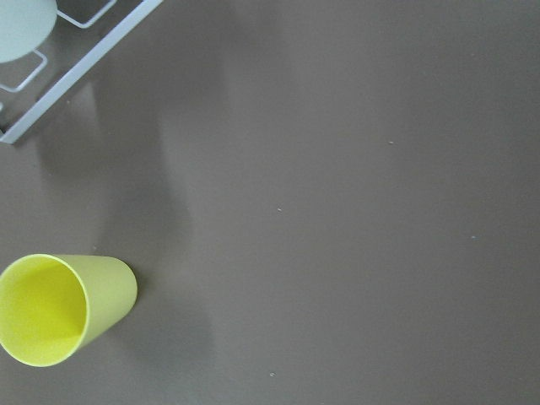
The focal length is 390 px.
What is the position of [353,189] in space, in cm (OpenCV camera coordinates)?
(6.1, -1.1, 29.0)

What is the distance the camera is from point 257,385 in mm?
295

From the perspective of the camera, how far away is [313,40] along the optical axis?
0.298 m

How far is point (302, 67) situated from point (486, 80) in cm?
13.2

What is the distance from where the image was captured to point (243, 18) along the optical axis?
0.308 meters

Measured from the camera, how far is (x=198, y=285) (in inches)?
12.00

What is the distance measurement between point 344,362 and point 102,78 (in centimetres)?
29.6

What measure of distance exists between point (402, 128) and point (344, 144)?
1.68 inches

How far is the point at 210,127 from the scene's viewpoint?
1.011ft

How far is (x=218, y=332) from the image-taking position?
0.988 ft

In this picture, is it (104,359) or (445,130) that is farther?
(104,359)

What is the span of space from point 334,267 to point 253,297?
6.5cm

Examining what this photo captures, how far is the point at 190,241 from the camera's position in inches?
12.10

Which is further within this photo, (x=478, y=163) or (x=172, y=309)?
(x=172, y=309)

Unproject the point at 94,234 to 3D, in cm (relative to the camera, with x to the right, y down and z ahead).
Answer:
(-14.4, 2.5, 32.2)

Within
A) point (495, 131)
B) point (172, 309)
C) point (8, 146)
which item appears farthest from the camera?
point (8, 146)

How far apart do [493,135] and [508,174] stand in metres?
0.029

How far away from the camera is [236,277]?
30.0 centimetres

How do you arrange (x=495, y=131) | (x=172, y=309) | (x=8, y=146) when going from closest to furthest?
(x=495, y=131), (x=172, y=309), (x=8, y=146)

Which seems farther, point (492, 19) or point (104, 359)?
point (104, 359)

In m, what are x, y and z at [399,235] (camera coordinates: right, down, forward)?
(0.094, 0.022, 0.285)

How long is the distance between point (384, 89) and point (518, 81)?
9.2 cm

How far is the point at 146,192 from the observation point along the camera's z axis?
315mm
